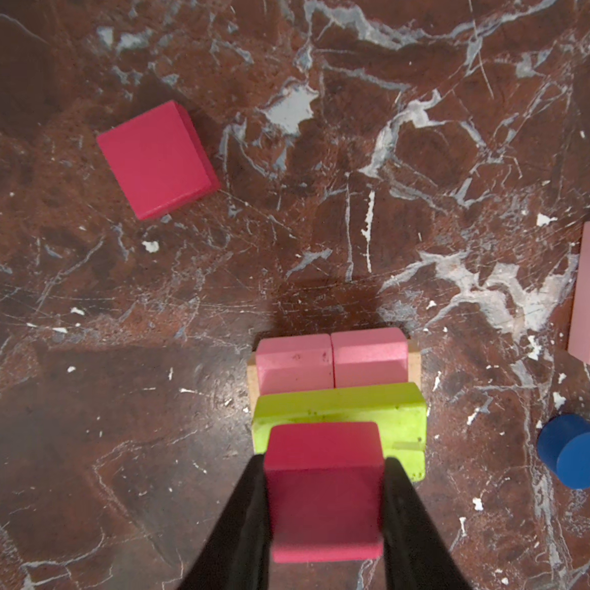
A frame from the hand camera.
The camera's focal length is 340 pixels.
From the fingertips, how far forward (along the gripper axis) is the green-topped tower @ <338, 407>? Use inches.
approx. 1.1 in

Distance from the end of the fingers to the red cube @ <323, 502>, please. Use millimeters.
approx. 9 mm

